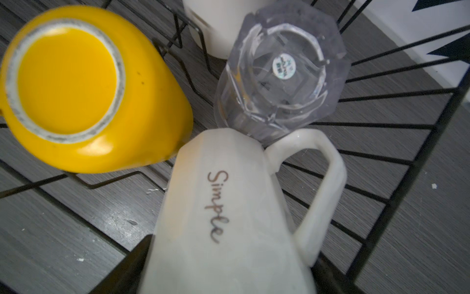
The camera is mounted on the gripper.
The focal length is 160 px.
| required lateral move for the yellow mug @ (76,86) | left |
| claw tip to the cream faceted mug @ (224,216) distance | 41 millimetres |
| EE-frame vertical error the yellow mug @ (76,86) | up: 79 millimetres |
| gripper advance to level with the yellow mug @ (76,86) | 8 millimetres |
